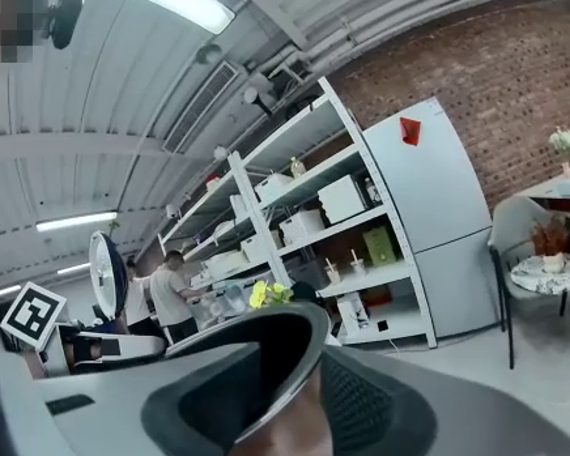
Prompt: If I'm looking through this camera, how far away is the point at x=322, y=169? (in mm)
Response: Around 1318 millimeters.

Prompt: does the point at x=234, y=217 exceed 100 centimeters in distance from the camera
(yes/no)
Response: Yes

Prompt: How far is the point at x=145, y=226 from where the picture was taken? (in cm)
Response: Estimated at 433.8 centimeters.

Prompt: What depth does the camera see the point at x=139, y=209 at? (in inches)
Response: 136.8 inches or so.

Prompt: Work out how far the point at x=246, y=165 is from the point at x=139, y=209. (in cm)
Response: I get 311.0 centimeters.

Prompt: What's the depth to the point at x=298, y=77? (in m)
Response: It's 1.723 meters away.

